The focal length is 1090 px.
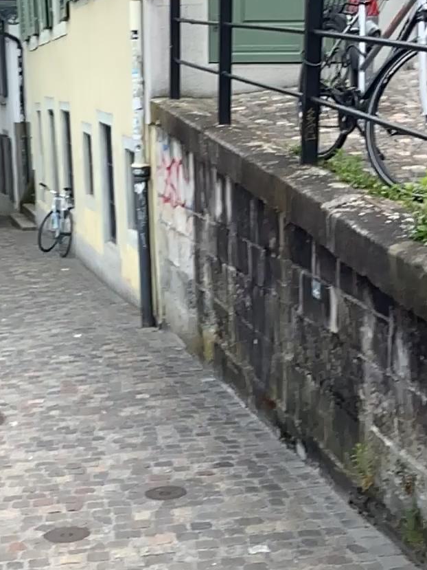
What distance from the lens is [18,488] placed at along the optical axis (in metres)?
4.95

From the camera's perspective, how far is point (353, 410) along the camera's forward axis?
4.62 metres

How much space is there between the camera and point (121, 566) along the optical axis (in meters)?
4.00

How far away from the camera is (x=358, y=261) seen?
4.13 metres
